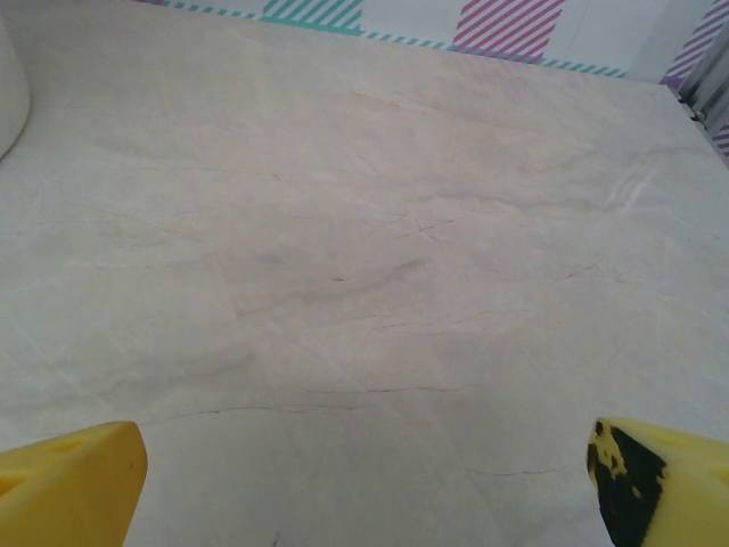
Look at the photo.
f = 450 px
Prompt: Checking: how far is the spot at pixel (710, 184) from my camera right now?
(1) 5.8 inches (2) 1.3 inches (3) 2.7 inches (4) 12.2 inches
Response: (4) 12.2 inches

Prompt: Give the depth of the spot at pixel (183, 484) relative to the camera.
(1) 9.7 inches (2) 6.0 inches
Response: (2) 6.0 inches

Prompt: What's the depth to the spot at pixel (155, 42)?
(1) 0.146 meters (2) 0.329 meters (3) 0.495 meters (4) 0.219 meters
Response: (2) 0.329 meters

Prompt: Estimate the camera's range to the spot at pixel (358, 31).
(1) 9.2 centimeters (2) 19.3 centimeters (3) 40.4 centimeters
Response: (3) 40.4 centimeters

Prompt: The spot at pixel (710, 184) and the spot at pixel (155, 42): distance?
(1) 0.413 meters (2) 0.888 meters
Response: (1) 0.413 meters

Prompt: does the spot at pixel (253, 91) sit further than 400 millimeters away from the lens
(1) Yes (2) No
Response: (2) No

